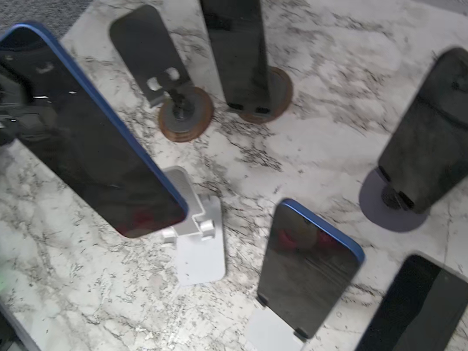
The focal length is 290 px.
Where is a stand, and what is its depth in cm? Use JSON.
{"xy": [196, 241], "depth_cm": 39.5}
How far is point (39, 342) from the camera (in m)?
0.410
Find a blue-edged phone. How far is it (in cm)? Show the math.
Pixel: (314, 259)
Edges: (266, 248), (339, 297)
Size in pixels = √((339 - 266)² + (297 - 248)²) = 88 px
Real size ≈ 6.9 cm
Depth = focal length · real size / size in pixels = 290 · 6.9 / 88 = 22.7 cm
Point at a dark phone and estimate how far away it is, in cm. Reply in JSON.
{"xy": [465, 114], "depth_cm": 20.2}
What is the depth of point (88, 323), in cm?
40.2
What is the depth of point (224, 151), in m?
0.434
